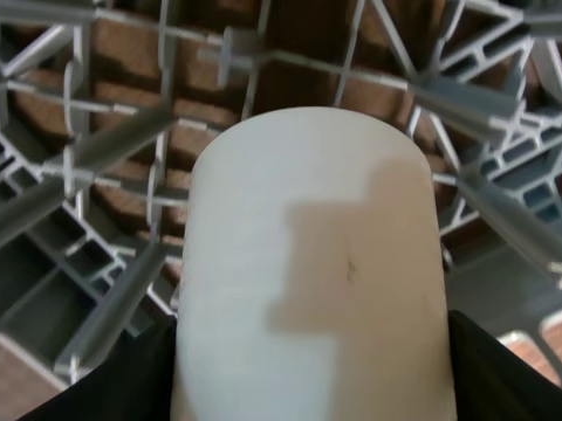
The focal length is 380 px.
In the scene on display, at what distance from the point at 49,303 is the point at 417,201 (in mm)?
192

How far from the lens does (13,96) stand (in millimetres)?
182

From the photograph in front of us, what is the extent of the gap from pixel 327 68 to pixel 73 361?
0.153 meters

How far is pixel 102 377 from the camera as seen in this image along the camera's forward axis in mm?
66

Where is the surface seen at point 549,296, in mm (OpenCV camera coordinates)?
(117, 38, 157)

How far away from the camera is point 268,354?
67mm

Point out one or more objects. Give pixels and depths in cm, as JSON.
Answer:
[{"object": "small white cup", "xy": [314, 269], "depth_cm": 7.0}]

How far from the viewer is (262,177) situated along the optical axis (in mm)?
78

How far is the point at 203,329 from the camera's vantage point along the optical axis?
0.246 ft

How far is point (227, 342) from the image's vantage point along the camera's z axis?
70 mm

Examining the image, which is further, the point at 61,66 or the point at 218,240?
the point at 61,66

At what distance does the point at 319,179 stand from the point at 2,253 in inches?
7.34

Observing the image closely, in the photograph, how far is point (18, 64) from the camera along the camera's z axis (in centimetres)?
16.7

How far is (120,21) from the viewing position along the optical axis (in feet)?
0.520

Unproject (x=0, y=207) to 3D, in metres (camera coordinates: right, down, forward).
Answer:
(-0.098, -0.001, 0.139)

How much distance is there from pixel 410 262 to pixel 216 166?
47 mm

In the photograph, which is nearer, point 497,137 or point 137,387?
point 137,387

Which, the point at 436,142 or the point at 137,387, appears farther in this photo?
the point at 436,142
